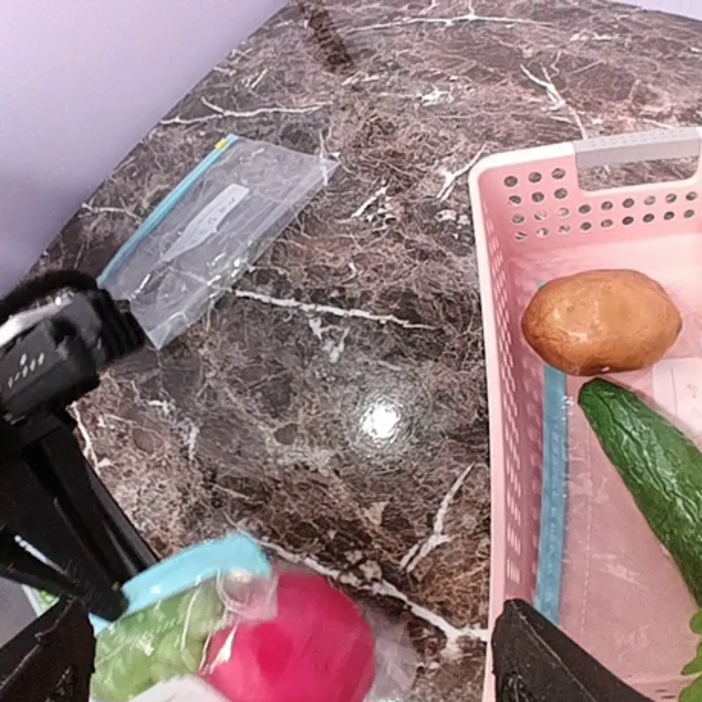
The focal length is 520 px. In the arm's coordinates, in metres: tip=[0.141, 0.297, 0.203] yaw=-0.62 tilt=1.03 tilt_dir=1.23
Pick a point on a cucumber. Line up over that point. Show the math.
Cucumber: at (666, 482)
Where the gripper would land: (449, 630)
Offset right in the image ≈ 0.119 m
Offset up in the image ≈ 0.050 m
Image right, in the arm's axes = (cos(yaw), sin(yaw)) = (cos(-0.62), sin(-0.62)) = (0.814, -0.581)
Image up, in the arm's axes = (-sin(yaw), cos(yaw)) = (0.581, 0.814)
Move = offset right × image right + offset up × image up = 0.119 × (0.814, -0.581) + 0.050 × (0.581, 0.814) = (0.126, -0.028) m
Goal = tip + move = (0.141, 0.297) + (0.126, -0.028) = (0.267, 0.269) m
Distance to move = √(0.126² + (-0.028)²) = 0.129 m
Lined up already (within 0.02 m)? 0.129 ≥ 0.02, so no
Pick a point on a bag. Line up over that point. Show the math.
Bag: at (253, 644)
Where the gripper would land: (449, 630)
Offset right in the image ≈ -0.053 m
Offset up in the image ≈ -0.003 m
Image right, in the arm's axes = (cos(yaw), sin(yaw)) = (cos(-0.62), sin(-0.62)) = (0.814, -0.581)
Image up, in the arm's axes = (-sin(yaw), cos(yaw)) = (0.581, 0.814)
Move = offset right × image right + offset up × image up = -0.053 × (0.814, -0.581) + (-0.003) × (0.581, 0.814) = (-0.045, 0.028) m
Goal = tip + move = (0.141, 0.297) + (-0.045, 0.028) = (0.096, 0.325) m
Distance to move = √((-0.045)² + 0.028²) = 0.053 m
Lined up already (within 0.02 m)? 0.053 ≥ 0.02, so no
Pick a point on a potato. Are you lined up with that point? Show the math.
Potato: at (600, 321)
Where the gripper would land: (449, 630)
Offset right in the image ≈ 0.103 m
Offset up in the image ≈ 0.130 m
Image right, in the arm's axes = (cos(yaw), sin(yaw)) = (cos(-0.62), sin(-0.62)) = (0.814, -0.581)
Image up, in the arm's axes = (-sin(yaw), cos(yaw)) = (0.581, 0.814)
Move = offset right × image right + offset up × image up = 0.103 × (0.814, -0.581) + 0.130 × (0.581, 0.814) = (0.159, 0.046) m
Goal = tip + move = (0.141, 0.297) + (0.159, 0.046) = (0.300, 0.343) m
Distance to move = √(0.159² + 0.046²) = 0.166 m
Lined up (within 0.02 m)? 0.166 ≥ 0.02, so no
